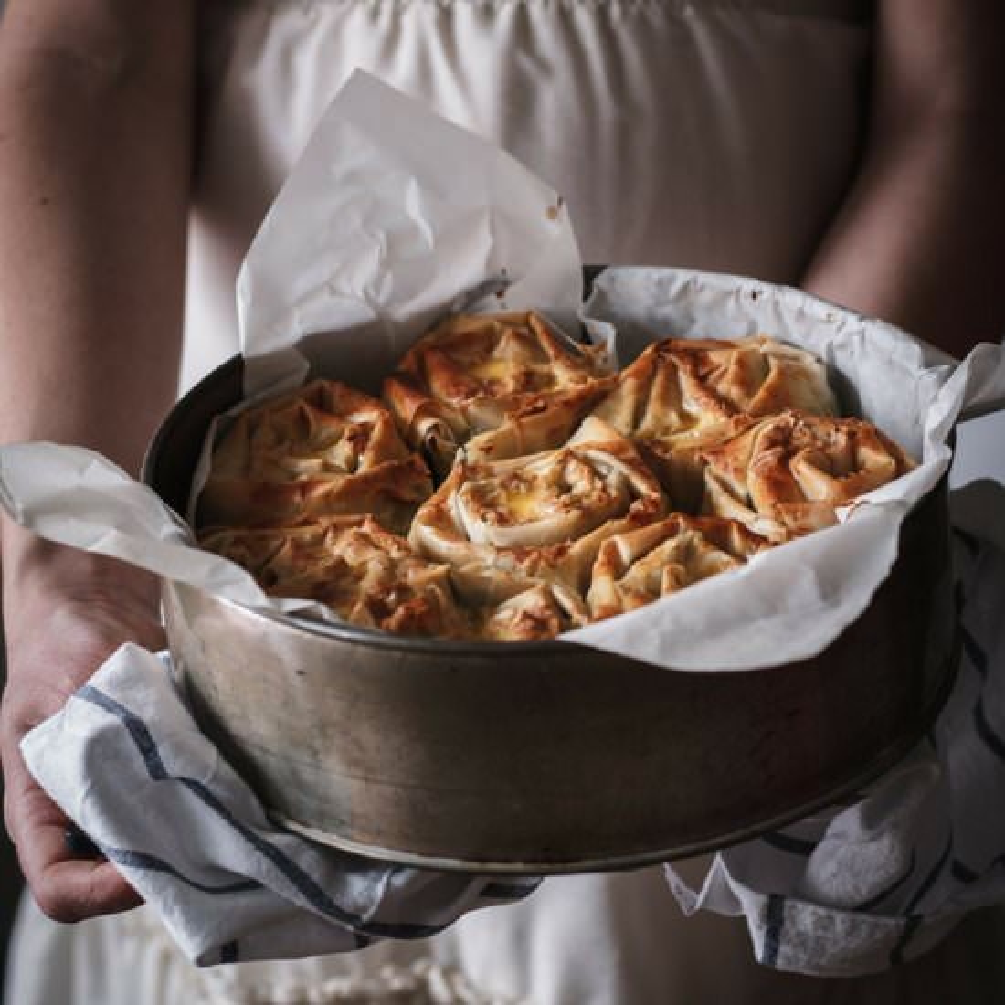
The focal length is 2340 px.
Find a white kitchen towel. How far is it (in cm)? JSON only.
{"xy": [220, 832], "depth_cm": 66.3}
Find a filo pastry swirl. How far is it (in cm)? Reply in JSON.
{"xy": [349, 574], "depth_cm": 69.3}
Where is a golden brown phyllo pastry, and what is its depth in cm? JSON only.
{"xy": [532, 477], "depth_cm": 73.0}
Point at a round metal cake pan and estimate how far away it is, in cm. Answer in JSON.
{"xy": [545, 715], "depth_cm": 60.9}
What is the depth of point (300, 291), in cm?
80.6
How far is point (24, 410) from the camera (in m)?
0.867
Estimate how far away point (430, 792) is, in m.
0.628
